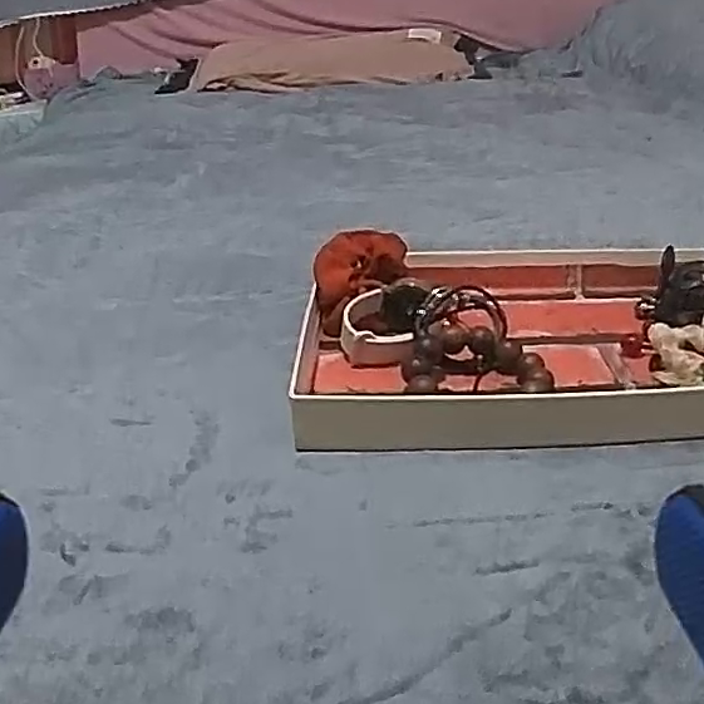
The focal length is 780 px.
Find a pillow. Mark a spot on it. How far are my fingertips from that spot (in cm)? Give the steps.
Where the fingertips would meet: pixel (336, 467), depth ≈ 13.1 cm
Pillow: pixel (336, 62), depth ≈ 184.2 cm
Forward = object depth - fingertip depth = 184.2 - 13.1 = 171.1 cm
Right of the fingertips ≈ -0.2 cm
Down from the fingertips ≈ -53.1 cm
Total distance = sqrt(forward^2 + right^2 + down^2) = sqrt(171.1^2 + (-0.2)^2 + (-53.1)^2) = 179.2 cm
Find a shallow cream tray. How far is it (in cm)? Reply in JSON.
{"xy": [562, 419], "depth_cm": 40.4}
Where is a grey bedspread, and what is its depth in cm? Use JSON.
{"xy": [148, 423], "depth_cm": 45.5}
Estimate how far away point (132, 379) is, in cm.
50.9
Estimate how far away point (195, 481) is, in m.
0.399
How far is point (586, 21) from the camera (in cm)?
197.5
